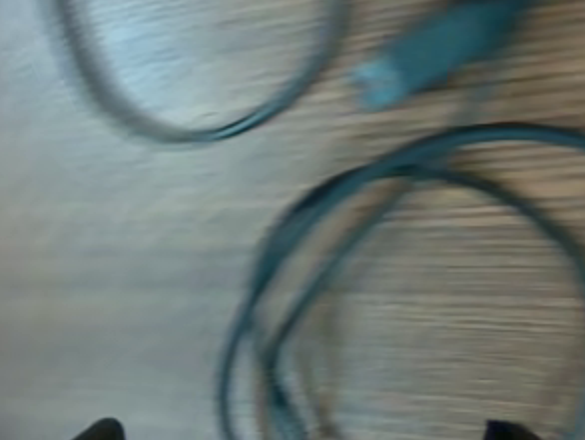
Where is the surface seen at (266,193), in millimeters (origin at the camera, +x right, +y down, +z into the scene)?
(-7, -8, 185)

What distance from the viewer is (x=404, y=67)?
15.9cm

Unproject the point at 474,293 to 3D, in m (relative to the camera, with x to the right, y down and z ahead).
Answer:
(0.048, 0.019, 0.171)

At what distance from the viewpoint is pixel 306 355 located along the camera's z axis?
195mm

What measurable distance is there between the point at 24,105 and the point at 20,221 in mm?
40

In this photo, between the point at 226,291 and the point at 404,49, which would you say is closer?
the point at 404,49

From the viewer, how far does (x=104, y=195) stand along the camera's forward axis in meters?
0.21

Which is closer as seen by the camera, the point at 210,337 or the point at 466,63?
the point at 466,63

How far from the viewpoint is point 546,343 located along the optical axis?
167 mm

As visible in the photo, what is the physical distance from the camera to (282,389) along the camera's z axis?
0.660ft

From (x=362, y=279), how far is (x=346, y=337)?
0.75 inches

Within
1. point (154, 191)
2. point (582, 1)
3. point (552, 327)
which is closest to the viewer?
point (582, 1)

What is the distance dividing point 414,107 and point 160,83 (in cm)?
7.4

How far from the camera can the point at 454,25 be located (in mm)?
155

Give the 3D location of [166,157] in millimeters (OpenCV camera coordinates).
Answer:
(-37, -19, 194)

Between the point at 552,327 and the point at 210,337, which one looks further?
the point at 210,337

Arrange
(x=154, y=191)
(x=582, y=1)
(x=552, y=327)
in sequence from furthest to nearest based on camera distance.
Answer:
(x=154, y=191), (x=552, y=327), (x=582, y=1)

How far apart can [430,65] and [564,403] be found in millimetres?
95

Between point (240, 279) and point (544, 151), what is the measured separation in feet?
0.31

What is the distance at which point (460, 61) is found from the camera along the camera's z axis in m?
0.16

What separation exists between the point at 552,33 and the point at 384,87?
0.136 feet

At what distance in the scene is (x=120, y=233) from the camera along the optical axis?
20.8cm

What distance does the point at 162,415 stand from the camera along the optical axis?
0.22 metres
